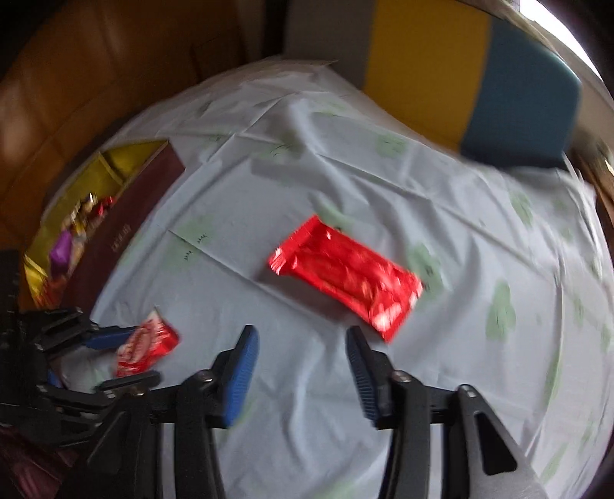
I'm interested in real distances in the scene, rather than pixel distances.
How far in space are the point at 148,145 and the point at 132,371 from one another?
1.022 ft

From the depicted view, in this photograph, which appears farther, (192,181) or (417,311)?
(192,181)

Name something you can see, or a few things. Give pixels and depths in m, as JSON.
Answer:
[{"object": "tabletop", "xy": [461, 346], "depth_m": 0.156}, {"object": "shiny red wrapper", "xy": [345, 276], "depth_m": 0.178}]

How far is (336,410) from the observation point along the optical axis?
144 millimetres

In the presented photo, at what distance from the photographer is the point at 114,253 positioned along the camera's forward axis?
0.683ft

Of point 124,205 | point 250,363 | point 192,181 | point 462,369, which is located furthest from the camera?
point 192,181

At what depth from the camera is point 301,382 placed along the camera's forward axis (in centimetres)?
15.6

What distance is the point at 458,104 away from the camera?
48.1 cm

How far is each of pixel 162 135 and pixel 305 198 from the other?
0.372m

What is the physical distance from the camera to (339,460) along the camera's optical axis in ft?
0.409

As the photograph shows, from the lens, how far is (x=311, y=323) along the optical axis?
176mm

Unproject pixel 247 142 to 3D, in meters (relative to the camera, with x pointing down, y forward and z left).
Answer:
(-0.173, 0.287, 0.074)

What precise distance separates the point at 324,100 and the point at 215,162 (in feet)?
0.891

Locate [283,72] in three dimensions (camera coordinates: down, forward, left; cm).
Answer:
(-51.1, 45.8, 4.7)

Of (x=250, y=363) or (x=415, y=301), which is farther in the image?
(x=415, y=301)

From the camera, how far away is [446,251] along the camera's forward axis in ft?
0.644

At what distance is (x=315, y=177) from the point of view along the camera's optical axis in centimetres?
23.8

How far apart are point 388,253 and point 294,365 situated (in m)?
0.122
